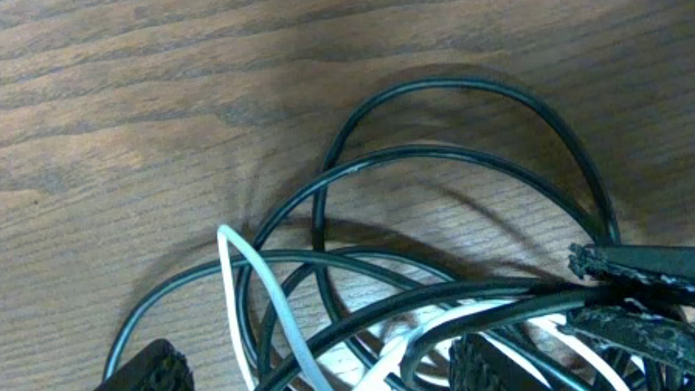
Give me the depth of pixel x=6, y=183. Use centimeters. Just the number. Answer: 19.5
What's the camera depth reading for pixel x=635, y=67? Use centimeters. Just the number. Answer: 18.1
What is the distance between pixel x=635, y=67 and pixel x=270, y=309, measured point to point? Use centimeters. Just the number. Answer: 15.5
